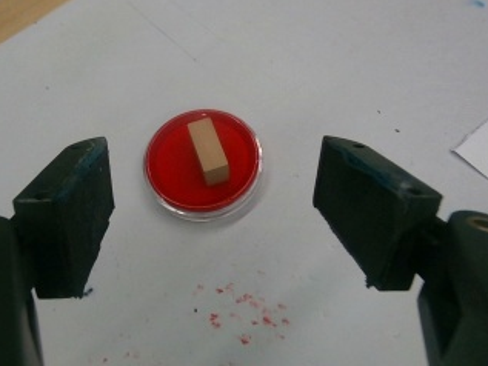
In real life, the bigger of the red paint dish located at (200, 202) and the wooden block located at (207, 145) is the red paint dish.
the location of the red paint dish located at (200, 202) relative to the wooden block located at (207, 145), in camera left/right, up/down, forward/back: 0.004m left, 0.034m down and 0.011m forward
